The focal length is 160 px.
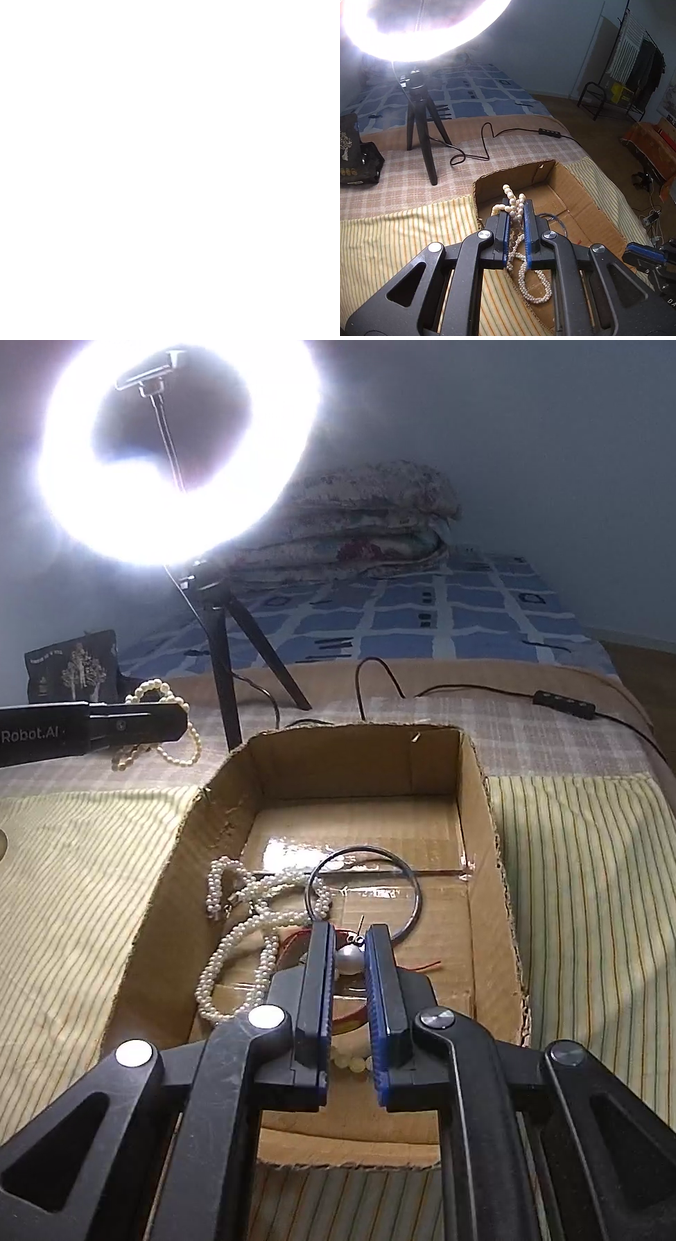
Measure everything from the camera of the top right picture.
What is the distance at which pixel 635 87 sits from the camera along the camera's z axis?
1.464m

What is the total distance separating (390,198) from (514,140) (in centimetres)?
31.9

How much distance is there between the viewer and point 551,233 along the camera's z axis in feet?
0.255

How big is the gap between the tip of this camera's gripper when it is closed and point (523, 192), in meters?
0.164

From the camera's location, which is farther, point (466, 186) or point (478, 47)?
point (478, 47)

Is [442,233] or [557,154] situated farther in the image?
[557,154]

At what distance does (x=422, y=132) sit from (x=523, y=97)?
0.584 metres

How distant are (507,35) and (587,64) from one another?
1129mm

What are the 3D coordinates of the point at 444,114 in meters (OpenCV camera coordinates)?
(-0.208, -0.170, 0.469)

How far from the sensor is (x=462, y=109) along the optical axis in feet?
1.686

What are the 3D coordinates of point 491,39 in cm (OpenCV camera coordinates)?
(-16.6, -116.0, 109.6)

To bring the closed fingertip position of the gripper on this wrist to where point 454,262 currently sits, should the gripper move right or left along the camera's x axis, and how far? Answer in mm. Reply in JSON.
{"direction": "left", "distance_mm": 32}

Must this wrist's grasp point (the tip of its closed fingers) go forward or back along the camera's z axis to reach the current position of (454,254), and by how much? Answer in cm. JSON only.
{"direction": "back", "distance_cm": 6.5}

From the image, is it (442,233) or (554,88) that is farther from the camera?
(554,88)

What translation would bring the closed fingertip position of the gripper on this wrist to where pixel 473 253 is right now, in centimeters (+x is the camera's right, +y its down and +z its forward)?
(-2.1, 0.7, -6.9)

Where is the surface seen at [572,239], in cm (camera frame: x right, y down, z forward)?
(11.2, 12.5, 24.1)

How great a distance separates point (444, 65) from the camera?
0.754m

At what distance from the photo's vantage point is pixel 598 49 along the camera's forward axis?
1.385 metres

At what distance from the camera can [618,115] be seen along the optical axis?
6.619ft

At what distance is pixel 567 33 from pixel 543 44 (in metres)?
0.340

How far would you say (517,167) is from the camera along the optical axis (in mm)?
253

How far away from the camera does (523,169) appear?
0.866 feet

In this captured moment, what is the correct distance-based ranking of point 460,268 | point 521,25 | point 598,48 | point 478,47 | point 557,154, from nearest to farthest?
point 460,268, point 557,154, point 478,47, point 521,25, point 598,48

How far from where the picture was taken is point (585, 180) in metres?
0.345

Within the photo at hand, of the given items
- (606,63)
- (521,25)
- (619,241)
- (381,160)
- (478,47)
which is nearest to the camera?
(619,241)

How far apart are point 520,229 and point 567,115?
5.284 ft

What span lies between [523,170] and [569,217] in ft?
0.408
